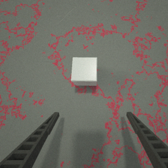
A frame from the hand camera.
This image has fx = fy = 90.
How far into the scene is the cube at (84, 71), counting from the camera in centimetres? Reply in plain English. From where the picture was taken, the cube at (84, 71) is about 12.2 centimeters away.
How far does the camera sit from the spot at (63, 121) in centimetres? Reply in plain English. In this image, the depth of the spot at (63, 121) is roughly 14.9 centimeters.
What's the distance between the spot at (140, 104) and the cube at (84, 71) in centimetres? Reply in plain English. Measured point to point, the spot at (140, 104) and the cube at (84, 71) are 10.8 centimeters apart.
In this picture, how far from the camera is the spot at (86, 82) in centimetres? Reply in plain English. The estimated depth of the spot at (86, 82) from the camera is 13.1 centimeters.
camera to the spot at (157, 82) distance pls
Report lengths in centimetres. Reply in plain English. The distance between the lens and the spot at (157, 82) is 13.7 centimeters.
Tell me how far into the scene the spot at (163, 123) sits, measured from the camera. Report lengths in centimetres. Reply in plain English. In this image, the depth of the spot at (163, 123) is roughly 12.3 centimeters.
